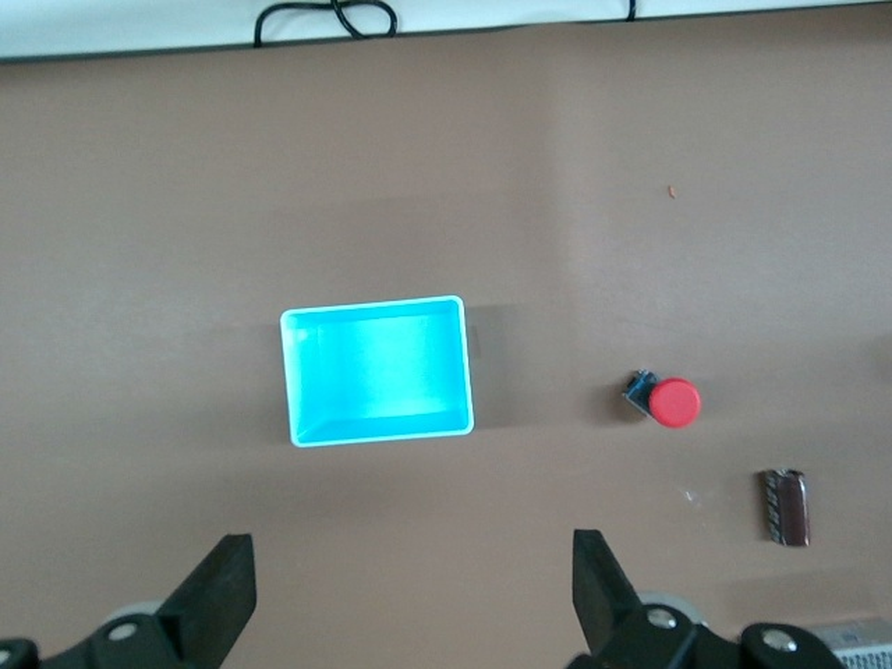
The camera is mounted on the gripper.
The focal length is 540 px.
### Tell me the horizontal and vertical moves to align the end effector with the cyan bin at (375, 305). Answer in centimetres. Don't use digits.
Left five centimetres; up seven centimetres.

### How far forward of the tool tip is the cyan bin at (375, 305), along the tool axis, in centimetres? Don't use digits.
Twenty-seven centimetres.

